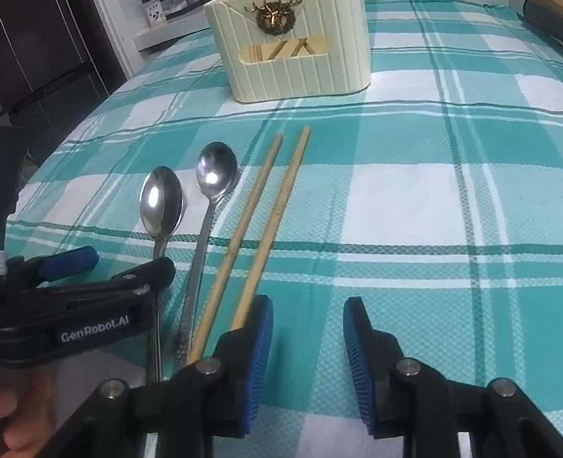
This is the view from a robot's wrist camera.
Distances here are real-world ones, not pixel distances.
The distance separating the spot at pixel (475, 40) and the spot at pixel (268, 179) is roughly 40.6 cm.
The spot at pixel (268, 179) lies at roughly 24.7 cm from the camera.
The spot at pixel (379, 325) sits 15.2 cm from the camera.
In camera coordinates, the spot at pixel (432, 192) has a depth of 19.8 cm.
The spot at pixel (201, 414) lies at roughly 6.4 cm from the camera.
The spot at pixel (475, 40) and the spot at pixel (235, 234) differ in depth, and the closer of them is the spot at pixel (235, 234).
